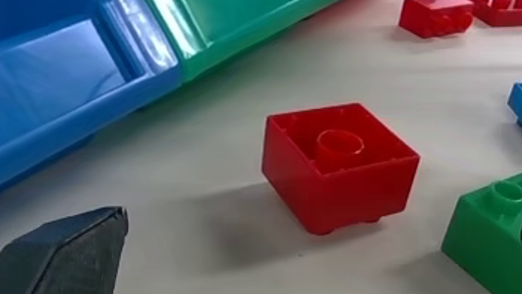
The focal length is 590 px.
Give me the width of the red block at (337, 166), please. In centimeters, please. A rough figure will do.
about 4 cm
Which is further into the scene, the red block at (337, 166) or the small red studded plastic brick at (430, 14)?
the small red studded plastic brick
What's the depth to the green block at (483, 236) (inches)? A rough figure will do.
about 6 in
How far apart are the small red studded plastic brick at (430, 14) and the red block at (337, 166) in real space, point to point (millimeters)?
about 157 mm
